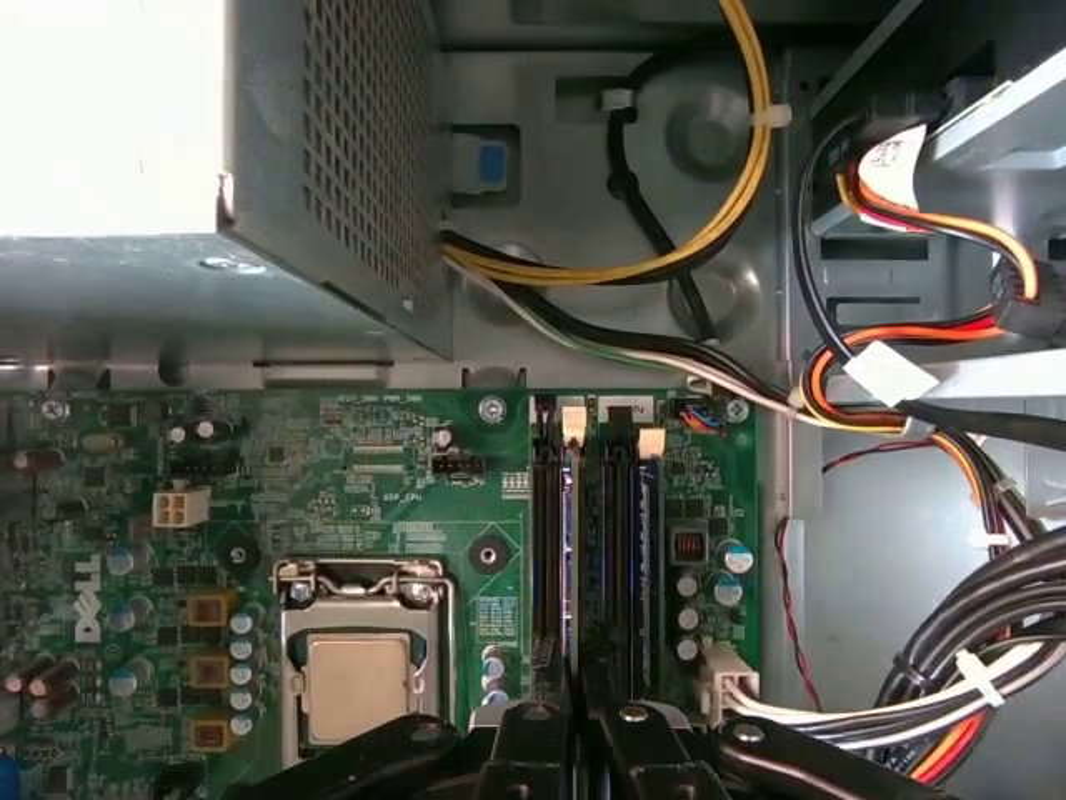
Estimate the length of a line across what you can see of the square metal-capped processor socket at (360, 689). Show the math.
Actual span ≈ 3.0 cm
Endpoints: (305, 689), (408, 689)
Span in the image = 408 - 305 = 103 px
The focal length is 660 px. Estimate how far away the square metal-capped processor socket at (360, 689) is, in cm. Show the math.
Distance = focal length * actual span / span in the image = 660 * 3.0 / 103 = 19.2 cm
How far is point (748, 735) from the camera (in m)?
0.097
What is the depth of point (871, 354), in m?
0.127
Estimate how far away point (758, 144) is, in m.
0.151
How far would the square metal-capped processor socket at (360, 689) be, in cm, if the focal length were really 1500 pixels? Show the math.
Distance = focal length * actual span / span in the image = 1500 * 3.0 / 103 = 43.7 cm
